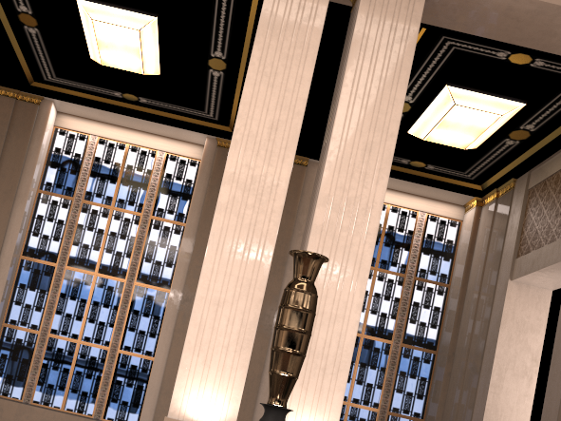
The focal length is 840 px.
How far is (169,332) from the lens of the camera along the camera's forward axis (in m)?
15.2

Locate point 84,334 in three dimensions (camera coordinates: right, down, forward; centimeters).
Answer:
(-373, 233, 1553)

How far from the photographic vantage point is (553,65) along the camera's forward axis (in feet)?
37.1

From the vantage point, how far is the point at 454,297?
1618 cm

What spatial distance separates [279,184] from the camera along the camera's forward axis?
9.00m

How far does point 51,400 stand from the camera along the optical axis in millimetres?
15167

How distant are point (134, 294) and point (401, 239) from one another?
5.33 metres

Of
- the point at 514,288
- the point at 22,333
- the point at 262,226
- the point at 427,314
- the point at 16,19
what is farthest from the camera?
the point at 427,314

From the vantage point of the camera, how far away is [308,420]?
8.45m

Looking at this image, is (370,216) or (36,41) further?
(36,41)

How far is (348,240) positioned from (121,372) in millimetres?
7958

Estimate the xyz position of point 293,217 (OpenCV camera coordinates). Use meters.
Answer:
(0.24, 0.13, 15.89)

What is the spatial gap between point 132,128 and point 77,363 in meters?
4.72

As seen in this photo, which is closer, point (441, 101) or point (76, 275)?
point (441, 101)

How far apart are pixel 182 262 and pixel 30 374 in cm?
357

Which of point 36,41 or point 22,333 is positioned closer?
point 36,41

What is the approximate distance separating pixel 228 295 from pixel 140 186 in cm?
811

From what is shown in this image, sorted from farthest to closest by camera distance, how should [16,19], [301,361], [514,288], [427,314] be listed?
[427,314]
[514,288]
[16,19]
[301,361]

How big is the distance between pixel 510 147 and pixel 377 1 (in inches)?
213

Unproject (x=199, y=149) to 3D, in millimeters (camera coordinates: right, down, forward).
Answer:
(-1595, -1185, 16632)

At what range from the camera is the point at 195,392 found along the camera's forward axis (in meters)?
8.38

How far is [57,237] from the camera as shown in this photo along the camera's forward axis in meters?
15.9

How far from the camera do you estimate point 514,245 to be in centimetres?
1427
